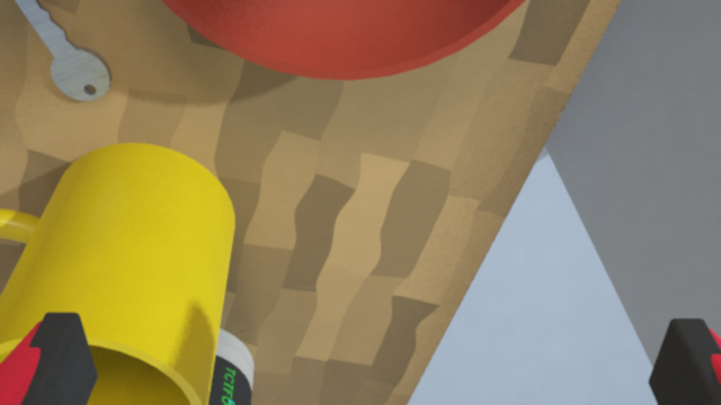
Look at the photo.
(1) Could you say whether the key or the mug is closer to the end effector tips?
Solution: mug
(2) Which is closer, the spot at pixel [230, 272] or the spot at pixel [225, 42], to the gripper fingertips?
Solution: spot at pixel [225, 42]
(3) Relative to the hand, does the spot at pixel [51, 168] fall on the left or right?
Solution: left
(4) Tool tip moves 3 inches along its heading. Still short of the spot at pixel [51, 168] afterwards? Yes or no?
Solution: yes
